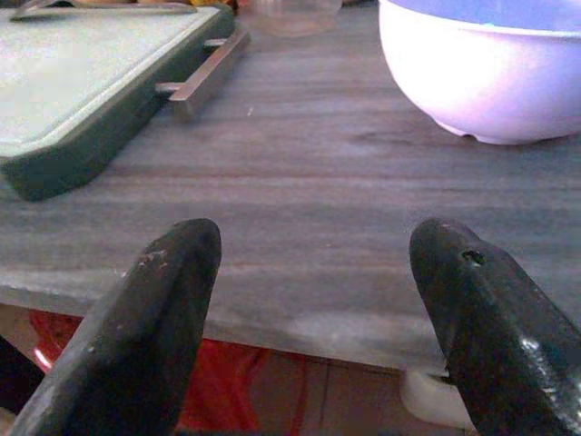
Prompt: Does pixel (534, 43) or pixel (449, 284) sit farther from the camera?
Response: pixel (534, 43)

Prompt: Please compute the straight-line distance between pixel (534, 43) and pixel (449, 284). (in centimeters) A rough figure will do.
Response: 10 centimeters

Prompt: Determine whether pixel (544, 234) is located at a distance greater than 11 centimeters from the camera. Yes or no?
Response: yes

